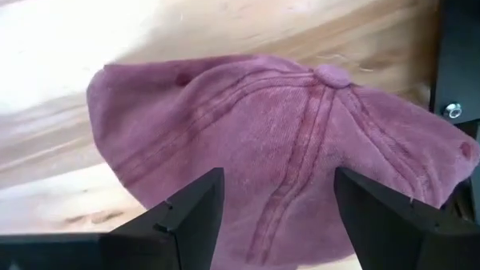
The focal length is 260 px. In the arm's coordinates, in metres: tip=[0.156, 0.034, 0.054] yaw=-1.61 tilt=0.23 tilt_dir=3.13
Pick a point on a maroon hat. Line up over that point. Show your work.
Maroon hat: pixel (266, 117)
Where the gripper would land: (282, 156)
Gap right in the picture ≈ -0.007 m
Gap up in the picture ≈ 0.014 m
Picture right, in the arm's axes = (cos(yaw), sin(yaw)) = (cos(-1.61), sin(-1.61)) = (-0.039, -0.999)
Picture up, in the arm's axes = (-sin(yaw), cos(yaw)) = (0.999, -0.039)
Move = gap right · picture right + gap up · picture up = -0.007 · (-0.039, -0.999) + 0.014 · (0.999, -0.039) = (0.014, 0.006) m
Goal = tip + move = (0.156, 0.034) + (0.014, 0.006) = (0.170, 0.040) m
Distance to move = √(0.014² + 0.006²) = 0.015 m
Lined up already (within 0.02 m)? 0.015 < 0.02, so yes
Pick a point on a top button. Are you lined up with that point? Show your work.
Top button: pixel (333, 76)
Where the gripper would land: (282, 156)
Gap right in the picture ≈ 0.026 m
Gap up in the picture ≈ 0.029 m
Picture right, in the arm's axes = (cos(yaw), sin(yaw)) = (cos(-1.61), sin(-1.61)) = (-0.039, -0.999)
Picture up, in the arm's axes = (-sin(yaw), cos(yaw)) = (0.999, -0.039)
Move = gap right · picture right + gap up · picture up = 0.026 · (-0.039, -0.999) + 0.029 · (0.999, -0.039) = (0.028, -0.027) m
Goal = tip + move = (0.156, 0.034) + (0.028, -0.027) = (0.184, 0.007) m
Distance to move = √(0.028² + (-0.027)²) = 0.039 m
Lined up (within 0.02 m)? 0.039 ≥ 0.02, so no
